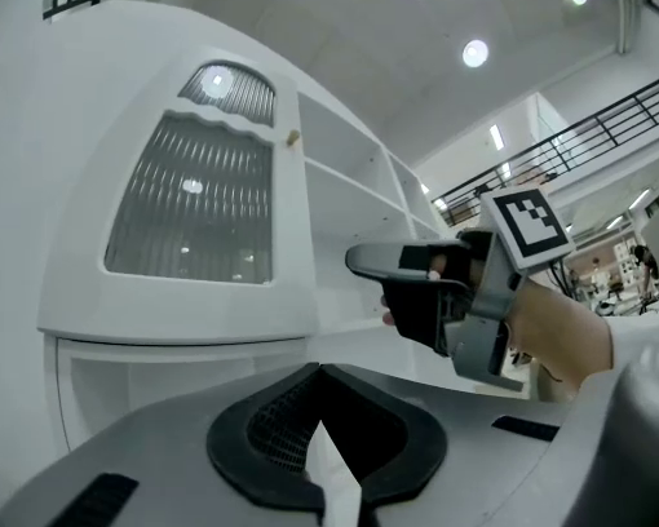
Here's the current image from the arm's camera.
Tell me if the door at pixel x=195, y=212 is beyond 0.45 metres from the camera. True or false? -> false
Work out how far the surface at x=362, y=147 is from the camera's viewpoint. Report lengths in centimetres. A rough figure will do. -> Its depth is about 68 centimetres.
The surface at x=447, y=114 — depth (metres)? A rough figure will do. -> Looks like 3.73 metres.
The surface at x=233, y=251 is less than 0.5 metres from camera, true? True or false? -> true
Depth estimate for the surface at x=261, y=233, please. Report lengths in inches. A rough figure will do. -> Approximately 9 inches.
